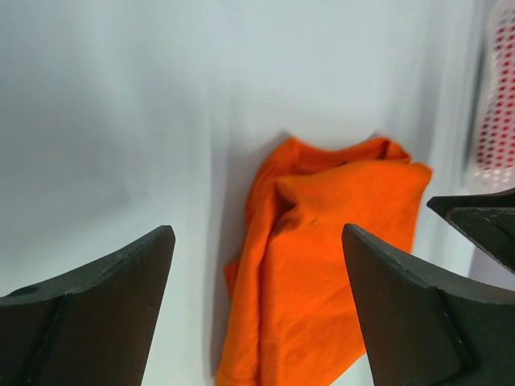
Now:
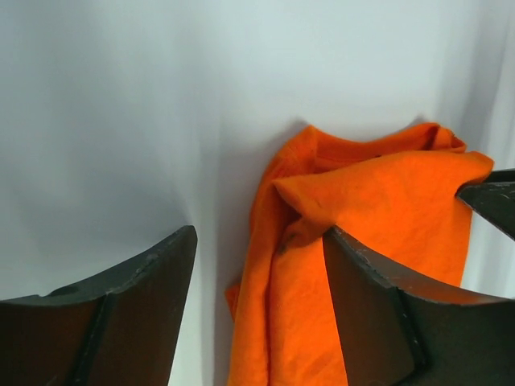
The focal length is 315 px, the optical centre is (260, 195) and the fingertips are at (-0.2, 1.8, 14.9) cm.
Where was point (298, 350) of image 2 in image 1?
[283, 312]
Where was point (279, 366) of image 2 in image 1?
[269, 325]
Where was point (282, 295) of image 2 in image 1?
[274, 267]
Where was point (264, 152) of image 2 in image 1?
[257, 156]
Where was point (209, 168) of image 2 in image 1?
[217, 166]
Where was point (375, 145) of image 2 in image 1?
[342, 153]
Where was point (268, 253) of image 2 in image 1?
[265, 234]
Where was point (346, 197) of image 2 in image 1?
[325, 194]
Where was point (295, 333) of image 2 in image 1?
[283, 298]
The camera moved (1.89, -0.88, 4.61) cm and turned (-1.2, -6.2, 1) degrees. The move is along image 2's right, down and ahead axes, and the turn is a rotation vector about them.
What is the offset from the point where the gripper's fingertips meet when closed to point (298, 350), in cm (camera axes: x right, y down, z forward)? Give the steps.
Match in image 1: (283, 312)
Lens distortion: small
Without the rotation = (283, 312) rotated by (1.2, 6.2, -1) degrees = (319, 305)
Disparity in y = 305 - 350 = -45 px
Pixels from centre = 305 - 195 = 110 px
Depth = (focal length * move down - pixels from centre * move ahead) / disparity = (315 * (-0.88) - 110 * 4.61) / (-45) = (-277.2 - 507.1) / (-45) = -784.3 / (-45) = 17.4 cm
Right of the camera = (x - centre x) * depth / focal length = (298 - 260) * 17.4 / 315 = 2.1 cm
Down from the camera = (y - centre y) * depth / focal length = (350 - 195) * 17.4 / 315 = 8.6 cm
From the fingertips = (right, down, depth) - fingertips = (2.1, 8.6, 17.4) - (-0.2, 1.8, 14.9) = (2.3, 6.8, 2.5) cm
If I closed now, would that point be between the fingertips? no
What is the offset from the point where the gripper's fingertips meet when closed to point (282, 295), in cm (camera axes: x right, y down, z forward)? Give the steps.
Match in image 1: (274, 267)
Lens distortion: small
Without the rotation = (274, 267) rotated by (1.2, 6.2, -1) degrees = (310, 260)
Disparity in y = 260 - 295 = -35 px
Pixels from centre = 260 - 195 = 65 px
Depth = (focal length * move down - pixels from centre * move ahead) / disparity = (315 * (-0.88) - 65 * 4.61) / (-35) = (-277.2 - 299.65) / (-35) = -576.85 / (-35) = 16.5 cm
Right of the camera = (x - centre x) * depth / focal length = (282 - 260) * 16.5 / 315 = 1.2 cm
Down from the camera = (y - centre y) * depth / focal length = (295 - 195) * 16.5 / 315 = 5.2 cm
From the fingertips = (right, down, depth) - fingertips = (1.2, 5.2, 16.5) - (-0.2, 1.8, 14.9) = (1.4, 3.4, 1.6) cm
If I closed now, would that point be between the fingertips? no
